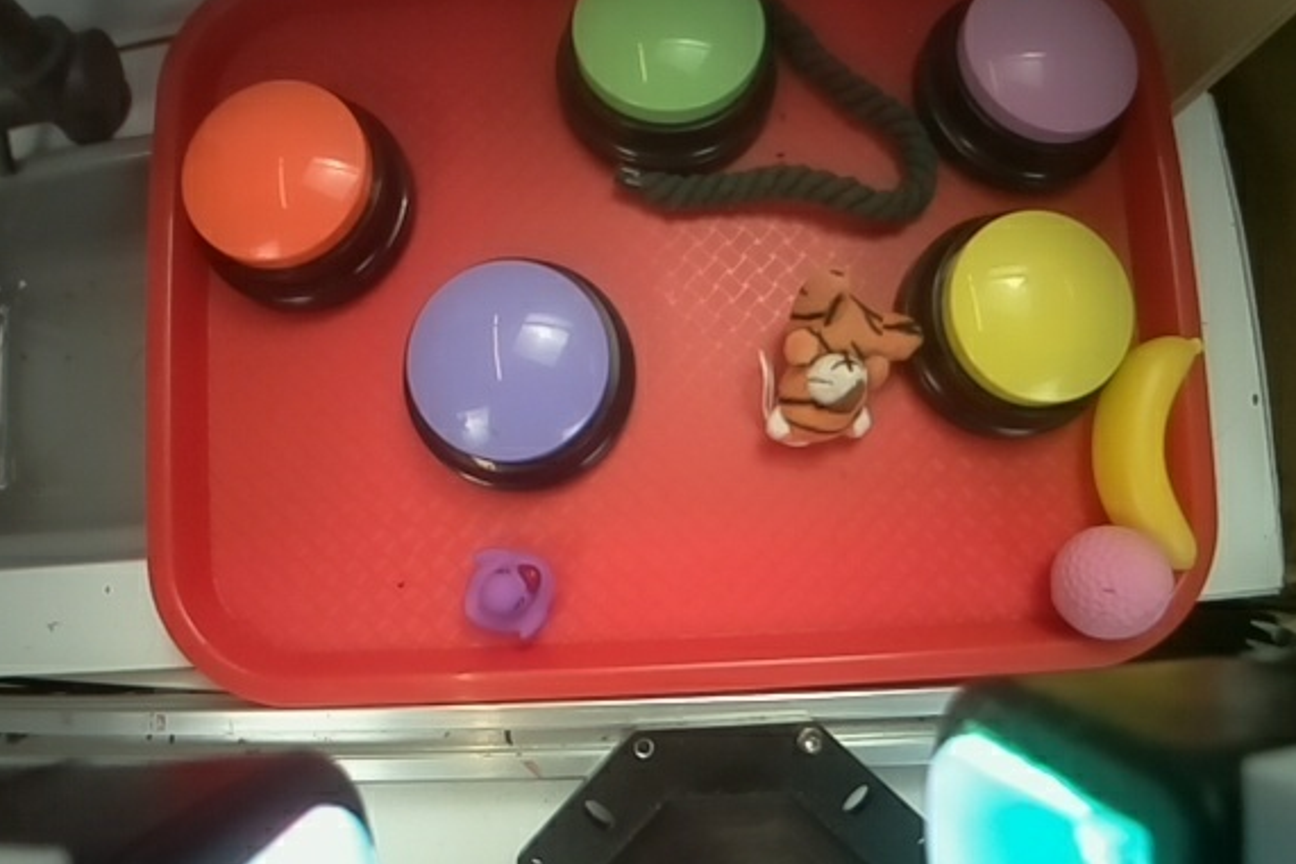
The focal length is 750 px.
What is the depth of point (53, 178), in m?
0.29
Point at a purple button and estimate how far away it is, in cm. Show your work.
Location: (518, 366)
Endpoints: (518, 259), (518, 488)
Apparent size = 488 - 259 = 229 px
Actual size ~ 8.0 cm
Depth = focal length * actual size / apparent size = 750 * 8.0 / 229 = 26.2 cm
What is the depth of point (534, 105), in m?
0.29
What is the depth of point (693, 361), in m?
0.29
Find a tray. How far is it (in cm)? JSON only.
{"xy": [318, 654], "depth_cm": 27.9}
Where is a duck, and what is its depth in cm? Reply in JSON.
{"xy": [514, 595], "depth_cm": 26.4}
